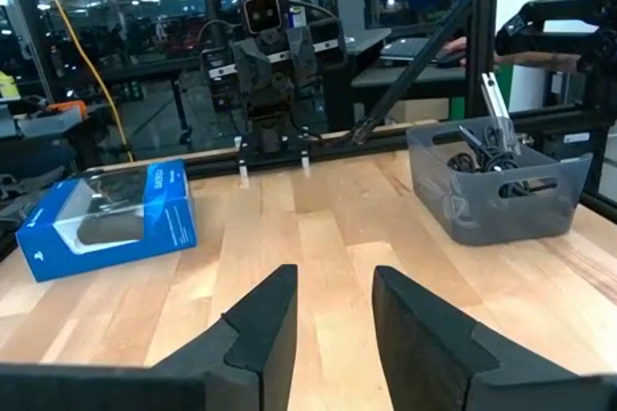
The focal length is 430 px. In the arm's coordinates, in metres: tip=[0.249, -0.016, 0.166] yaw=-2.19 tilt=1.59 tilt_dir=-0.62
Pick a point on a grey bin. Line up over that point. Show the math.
Grey bin: pixel (484, 219)
Going straight down, the gripper lands: below the image
Offset right in the image ≈ 0.166 m
Offset up in the image ≈ 0.307 m
Image right, in the arm's axes = (cos(yaw), sin(yaw)) = (cos(-2.19), sin(-2.19)) = (-0.580, -0.814)
Image up, in the arm's axes = (-sin(yaw), cos(yaw)) = (0.814, -0.580)
Move = offset right * image right + offset up * image up = 0.166 * (-0.580, -0.814) + 0.307 * (0.814, -0.580) = (0.154, -0.313) m
Target = tip + move = (0.249, -0.016) + (0.154, -0.313) = (0.403, -0.329) m
Distance to move = sqrt(0.154^2 + (-0.313)^2) = 0.349 m
Lined up before moving (within 0.02 m)? 0.349 >= 0.02, so no
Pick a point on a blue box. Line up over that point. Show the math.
Blue box: pixel (111, 218)
Going straight down, the gripper lands: below the image
Offset right in the image ≈ -0.233 m
Offset up in the image ≈ 0.361 m
Image right, in the arm's axes = (cos(yaw), sin(yaw)) = (cos(-2.19), sin(-2.19)) = (-0.580, -0.814)
Image up, in the arm's axes = (-sin(yaw), cos(yaw)) = (0.814, -0.580)
Move = offset right * image right + offset up * image up = -0.233 * (-0.580, -0.814) + 0.361 * (0.814, -0.580) = (0.429, -0.020) m
Target = tip + move = (0.249, -0.016) + (0.429, -0.020) = (0.678, -0.036) m
Distance to move = sqrt(0.429^2 + (-0.020)^2) = 0.429 m
Lined up before moving (within 0.02 m)? 0.429 >= 0.02, so no
